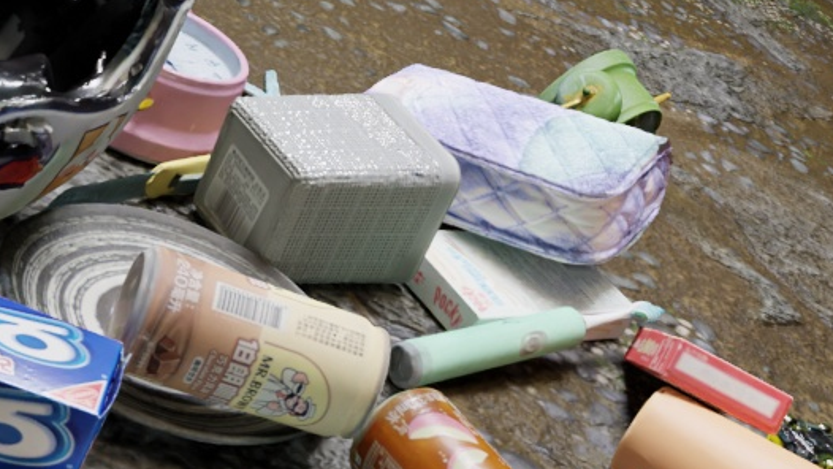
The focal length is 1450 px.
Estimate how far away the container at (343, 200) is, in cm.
83.2
